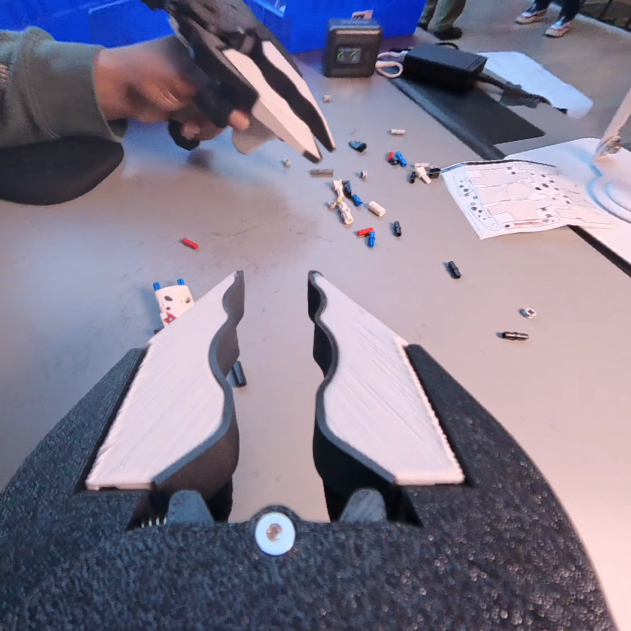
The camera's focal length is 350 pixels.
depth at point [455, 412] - 3.2 inches
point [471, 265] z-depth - 12.1 inches
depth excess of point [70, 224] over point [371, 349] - 7.4 inches
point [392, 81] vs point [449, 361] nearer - point [449, 361]
